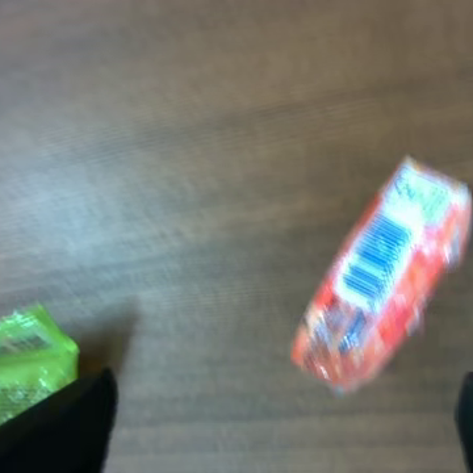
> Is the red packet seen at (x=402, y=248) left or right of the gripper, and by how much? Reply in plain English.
The sideways correction needed to align the end effector with the red packet seen at (x=402, y=248) is 0.035m right.
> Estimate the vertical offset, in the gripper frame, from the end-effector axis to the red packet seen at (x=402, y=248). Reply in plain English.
Relative to where the jaws point in the wrist view, the red packet seen at (x=402, y=248) is 0.015m up.
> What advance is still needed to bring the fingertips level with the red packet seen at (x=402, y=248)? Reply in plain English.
Depth-wise, along the approach, the red packet seen at (x=402, y=248) lies in front of the fingers by 0.043m.
